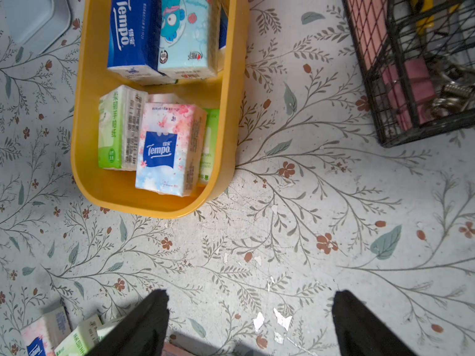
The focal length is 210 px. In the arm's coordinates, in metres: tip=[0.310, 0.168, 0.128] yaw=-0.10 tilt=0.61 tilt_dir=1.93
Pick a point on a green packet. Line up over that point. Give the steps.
Green packet: pixel (120, 105)
Where the gripper would land: (289, 245)
Offset right in the image ≈ -0.145 m
Offset up in the image ≈ 0.123 m
Image right, in the arm's axes = (cos(yaw), sin(yaw)) = (cos(-0.10), sin(-0.10)) = (0.995, -0.100)
Image up, in the arm's axes = (-sin(yaw), cos(yaw)) = (0.100, 0.995)
Move = offset right · image right + offset up · image up = -0.145 · (0.995, -0.100) + 0.123 · (0.100, 0.995) = (-0.132, 0.137) m
New position = tip + move = (0.310, 0.168) + (-0.132, 0.137) = (0.178, 0.305) m
Distance to move = √((-0.132)² + 0.137²) = 0.190 m
Lined up to begin with (within 0.02 m)? 0.190 ≥ 0.02, so no
